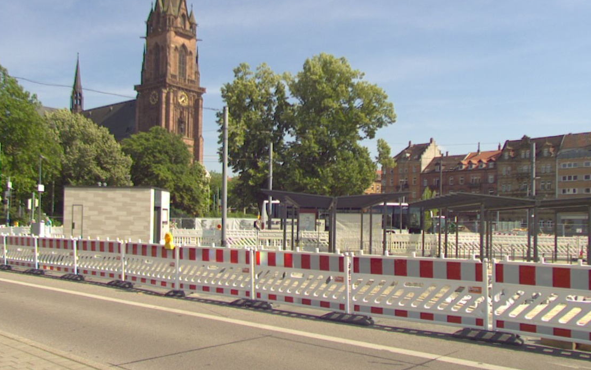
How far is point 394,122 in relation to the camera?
2393 inches

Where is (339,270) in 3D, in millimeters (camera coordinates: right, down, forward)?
(702, 1366, 8770)

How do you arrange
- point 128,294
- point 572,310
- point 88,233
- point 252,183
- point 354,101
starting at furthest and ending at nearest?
point 354,101 > point 252,183 > point 88,233 > point 128,294 > point 572,310

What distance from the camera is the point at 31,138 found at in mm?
61461

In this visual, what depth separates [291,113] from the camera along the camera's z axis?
216 ft

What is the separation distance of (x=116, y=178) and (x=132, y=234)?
53963 mm

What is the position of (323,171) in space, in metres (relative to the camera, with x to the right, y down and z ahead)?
(3.10, -1.46, 60.33)

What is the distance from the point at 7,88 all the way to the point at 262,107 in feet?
103

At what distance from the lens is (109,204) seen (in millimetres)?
21229

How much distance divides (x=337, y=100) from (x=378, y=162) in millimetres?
9839

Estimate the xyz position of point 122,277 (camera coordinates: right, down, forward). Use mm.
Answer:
(-4218, 2190, 12682)

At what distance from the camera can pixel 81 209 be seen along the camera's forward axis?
839 inches

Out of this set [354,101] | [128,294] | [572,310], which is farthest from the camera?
[354,101]

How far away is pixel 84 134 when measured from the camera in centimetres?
7003

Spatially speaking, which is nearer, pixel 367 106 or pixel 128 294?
pixel 128 294

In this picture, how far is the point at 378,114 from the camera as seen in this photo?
2383 inches

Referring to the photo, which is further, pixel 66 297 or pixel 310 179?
pixel 310 179

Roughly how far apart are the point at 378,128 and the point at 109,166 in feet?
120

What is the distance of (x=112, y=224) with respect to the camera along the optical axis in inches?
833

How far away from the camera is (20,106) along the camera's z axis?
6179 centimetres

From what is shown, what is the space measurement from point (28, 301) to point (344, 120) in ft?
172

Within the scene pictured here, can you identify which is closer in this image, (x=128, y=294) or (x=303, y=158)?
(x=128, y=294)

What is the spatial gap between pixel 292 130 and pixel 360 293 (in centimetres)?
5398
